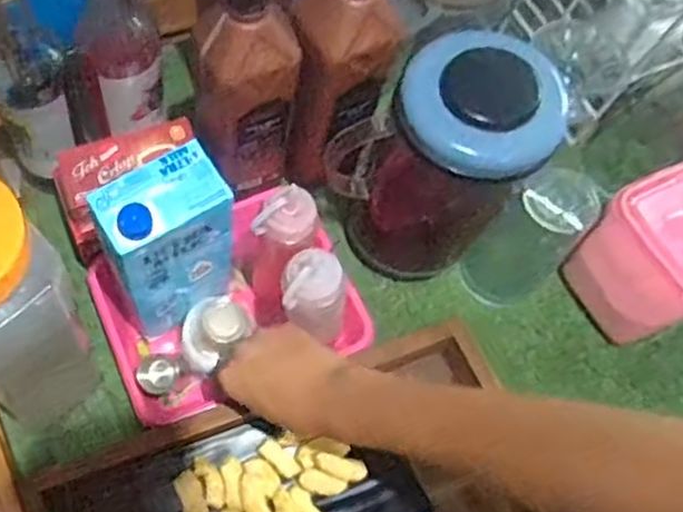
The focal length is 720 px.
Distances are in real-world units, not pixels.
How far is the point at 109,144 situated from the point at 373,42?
241mm

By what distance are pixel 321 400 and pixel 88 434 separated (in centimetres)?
25.0

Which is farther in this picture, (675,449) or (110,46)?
(110,46)

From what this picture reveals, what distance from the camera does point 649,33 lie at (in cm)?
75.5

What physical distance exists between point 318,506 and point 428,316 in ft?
0.727

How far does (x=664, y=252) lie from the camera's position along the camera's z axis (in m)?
0.638

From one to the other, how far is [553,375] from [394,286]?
159mm

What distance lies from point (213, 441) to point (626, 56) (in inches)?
20.95

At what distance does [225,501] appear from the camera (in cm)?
57.5

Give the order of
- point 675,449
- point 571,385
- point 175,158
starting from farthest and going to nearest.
1. point 571,385
2. point 175,158
3. point 675,449

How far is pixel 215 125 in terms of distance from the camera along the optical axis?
628 mm

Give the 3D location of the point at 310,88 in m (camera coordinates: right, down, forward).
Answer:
(-0.031, -0.136, 0.604)

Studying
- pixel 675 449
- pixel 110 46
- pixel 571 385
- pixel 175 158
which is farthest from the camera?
pixel 571 385

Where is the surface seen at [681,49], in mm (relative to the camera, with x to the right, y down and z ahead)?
(281, -179, 730)

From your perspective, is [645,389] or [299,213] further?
[645,389]

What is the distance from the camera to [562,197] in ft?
2.172

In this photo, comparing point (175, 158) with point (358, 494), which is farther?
point (358, 494)

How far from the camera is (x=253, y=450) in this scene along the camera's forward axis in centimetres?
60.3

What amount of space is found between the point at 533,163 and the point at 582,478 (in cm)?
24.8

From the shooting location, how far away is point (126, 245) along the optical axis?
490 millimetres

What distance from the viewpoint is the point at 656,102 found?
31.50 inches

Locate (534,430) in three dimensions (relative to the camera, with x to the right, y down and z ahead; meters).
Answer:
(0.092, 0.090, 0.402)

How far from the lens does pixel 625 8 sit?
2.539 ft
